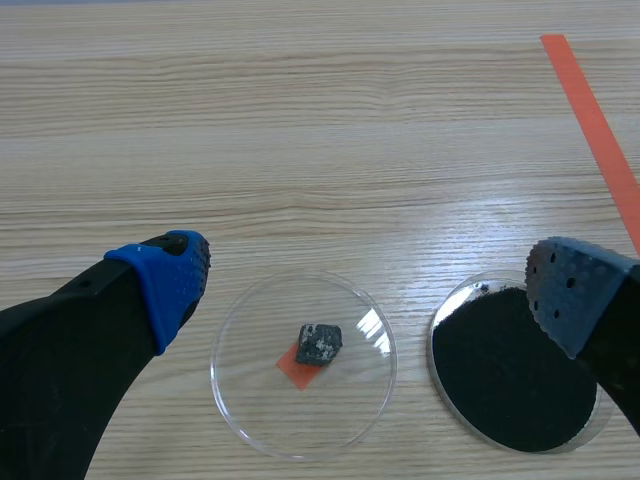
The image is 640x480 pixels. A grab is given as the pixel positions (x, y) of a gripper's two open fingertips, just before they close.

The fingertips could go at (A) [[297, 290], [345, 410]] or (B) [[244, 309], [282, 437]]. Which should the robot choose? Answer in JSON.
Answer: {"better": "A", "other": "misses"}

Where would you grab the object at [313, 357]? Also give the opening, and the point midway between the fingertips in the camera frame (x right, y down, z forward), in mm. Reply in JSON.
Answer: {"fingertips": [[276, 351], [364, 344]], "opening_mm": 44, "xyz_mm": [-2, 50, 196]}

